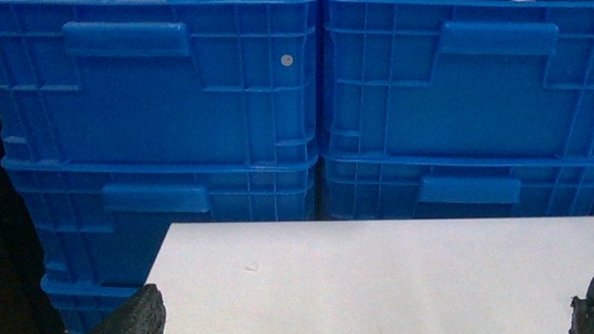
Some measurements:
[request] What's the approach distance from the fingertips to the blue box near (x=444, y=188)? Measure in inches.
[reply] 14.6 in
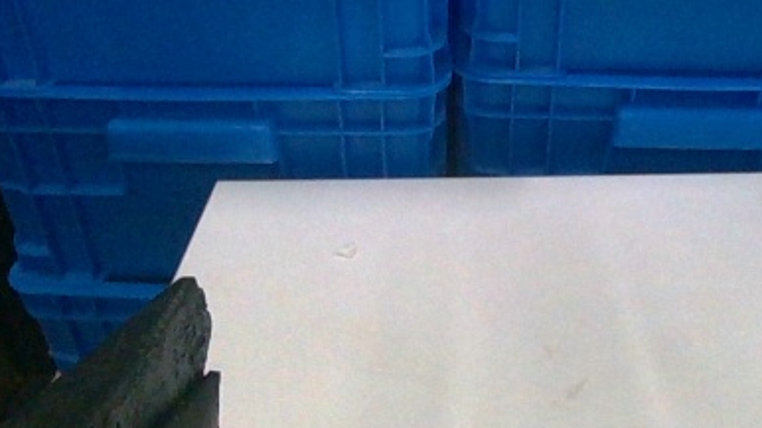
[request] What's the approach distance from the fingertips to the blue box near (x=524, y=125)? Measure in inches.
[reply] 15.2 in
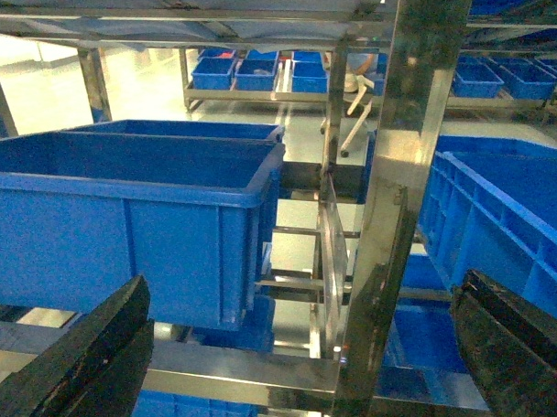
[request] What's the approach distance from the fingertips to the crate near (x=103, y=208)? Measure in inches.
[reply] 10.2 in
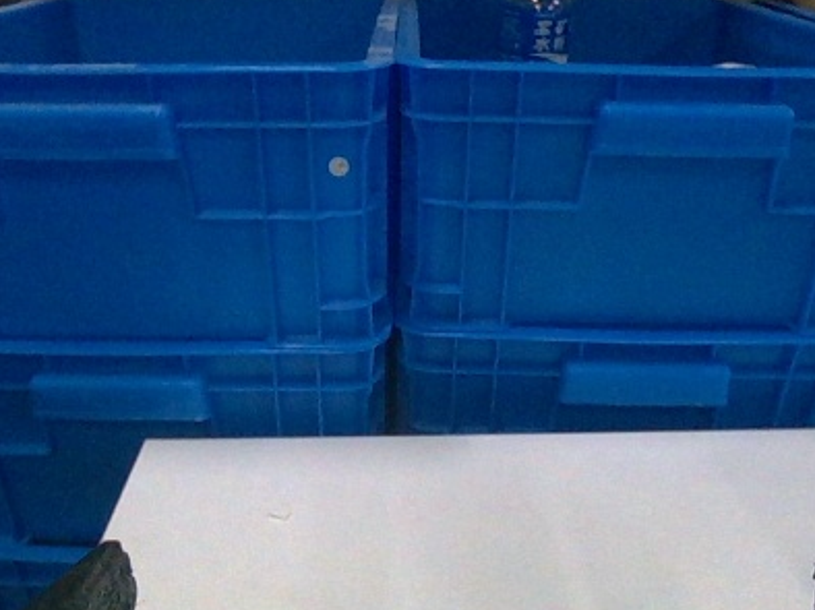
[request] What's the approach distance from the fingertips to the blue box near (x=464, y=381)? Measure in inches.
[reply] 15.2 in
